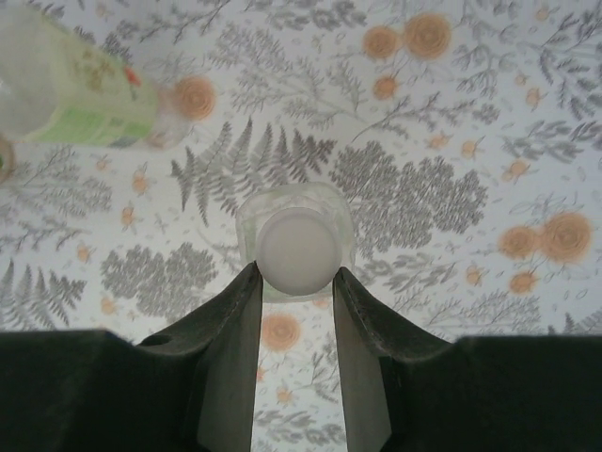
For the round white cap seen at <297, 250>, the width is 3.2cm.
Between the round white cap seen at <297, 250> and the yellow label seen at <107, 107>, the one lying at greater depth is the yellow label.
